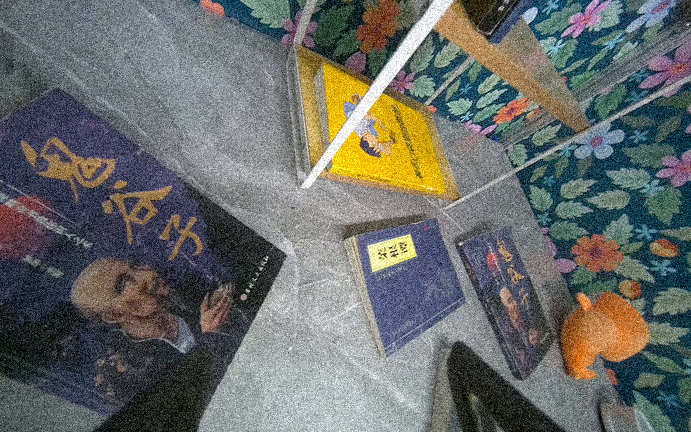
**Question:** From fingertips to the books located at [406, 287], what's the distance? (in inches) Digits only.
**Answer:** 9.7

